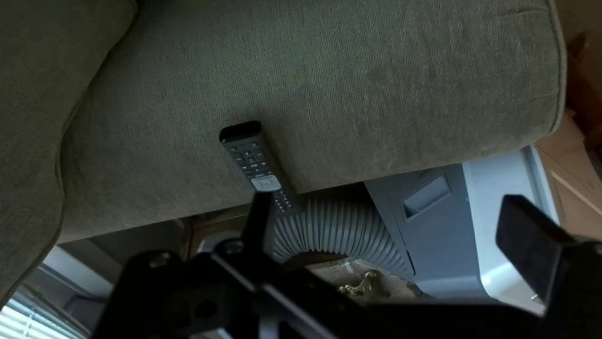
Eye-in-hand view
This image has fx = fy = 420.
- sensor-to-spot at <72, 307> distance (meters): 1.097
- sensor-to-spot at <170, 111> distance (meters): 0.520
- sensor-to-white-and-grey appliance located at <440, 229> distance (meters): 0.706
- sensor-to-dark grey remote located at <249, 155> distance (meters): 0.503
- sensor-to-ribbed grey hose located at <343, 229> distance (meters): 0.831
- sensor-to-spot at <435, 60> distance (meters): 0.485
